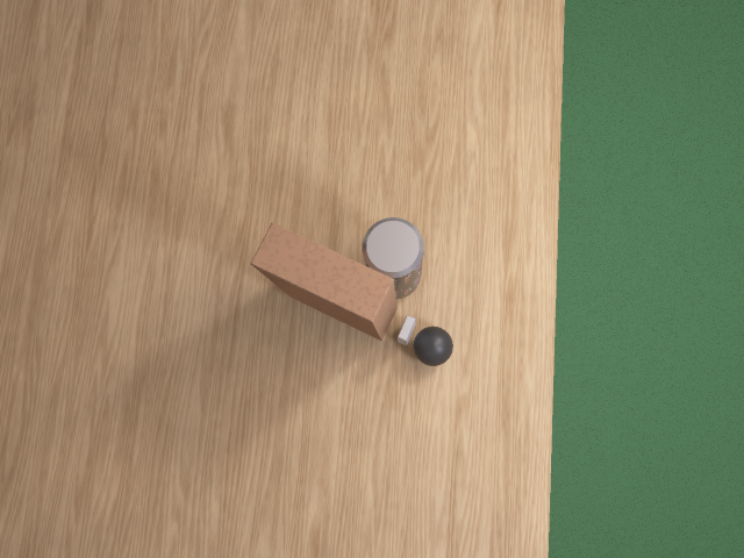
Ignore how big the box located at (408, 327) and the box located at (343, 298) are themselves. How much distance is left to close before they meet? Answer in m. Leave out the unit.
0.015

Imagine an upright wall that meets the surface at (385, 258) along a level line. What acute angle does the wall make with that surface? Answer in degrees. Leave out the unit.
90

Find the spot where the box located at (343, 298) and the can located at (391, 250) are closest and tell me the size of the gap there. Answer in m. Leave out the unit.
0.005

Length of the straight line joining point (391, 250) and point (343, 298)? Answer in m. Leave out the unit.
0.076

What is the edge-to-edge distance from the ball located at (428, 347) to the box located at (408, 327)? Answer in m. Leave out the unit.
0.005

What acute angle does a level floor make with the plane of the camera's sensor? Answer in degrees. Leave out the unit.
11

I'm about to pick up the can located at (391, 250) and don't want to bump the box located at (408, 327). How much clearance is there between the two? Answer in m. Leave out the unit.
0.024

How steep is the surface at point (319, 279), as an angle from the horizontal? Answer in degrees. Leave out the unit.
0

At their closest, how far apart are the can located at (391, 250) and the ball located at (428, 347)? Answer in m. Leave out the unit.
0.039

